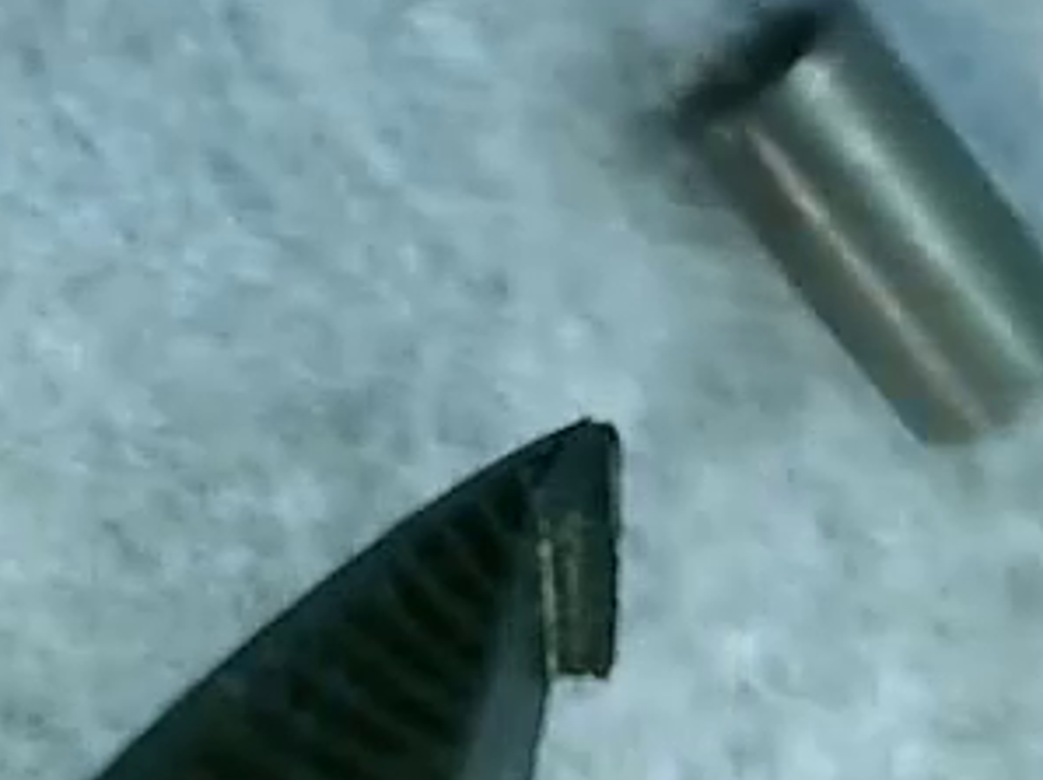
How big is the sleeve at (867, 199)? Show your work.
True size: about 3.8 cm
Edges: (738, 33), (1028, 405)
Size in the image = sqrt((1028 - 738)^2 + (405 - 33)^2) = 472 px
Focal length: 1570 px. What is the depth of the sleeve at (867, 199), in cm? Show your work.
Depth = focal length * true size / size in the image = 1570 * 3.8 / 472 = 12.6 cm
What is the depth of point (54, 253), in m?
0.140
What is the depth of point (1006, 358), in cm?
12.6
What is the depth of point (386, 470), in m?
0.149
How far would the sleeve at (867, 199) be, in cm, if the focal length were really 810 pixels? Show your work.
Depth = focal length * true size / size in the image = 810 * 3.8 / 472 = 6.5 cm
